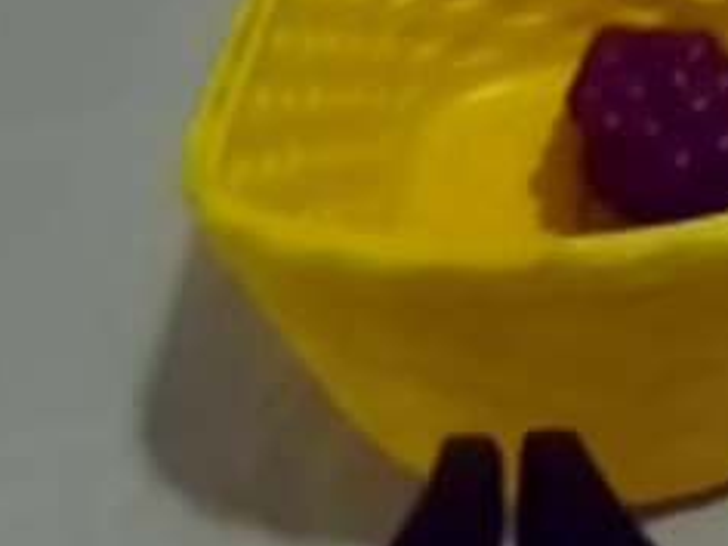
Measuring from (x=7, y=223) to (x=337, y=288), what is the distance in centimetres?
25.9

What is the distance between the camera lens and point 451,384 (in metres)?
0.28

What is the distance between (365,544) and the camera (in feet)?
1.09

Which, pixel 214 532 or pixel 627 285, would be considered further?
pixel 214 532

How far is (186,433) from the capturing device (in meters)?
0.38

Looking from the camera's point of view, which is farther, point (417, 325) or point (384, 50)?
point (384, 50)

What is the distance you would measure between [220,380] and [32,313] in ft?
0.30

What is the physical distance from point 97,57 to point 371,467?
0.29 m

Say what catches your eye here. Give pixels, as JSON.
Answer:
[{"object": "yellow basket", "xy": [337, 232]}]

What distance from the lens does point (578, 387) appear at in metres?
0.27

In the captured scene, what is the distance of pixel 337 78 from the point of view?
406 millimetres

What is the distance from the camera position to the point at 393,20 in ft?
1.44

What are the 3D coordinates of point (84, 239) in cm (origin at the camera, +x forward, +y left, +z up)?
(46.2, 11.0, 1.3)

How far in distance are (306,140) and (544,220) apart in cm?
9.2

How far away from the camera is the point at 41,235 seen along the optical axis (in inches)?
18.49

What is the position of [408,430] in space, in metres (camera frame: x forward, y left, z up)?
(0.310, -0.011, -0.041)

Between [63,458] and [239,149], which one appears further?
[63,458]

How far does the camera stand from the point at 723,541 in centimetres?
31.2
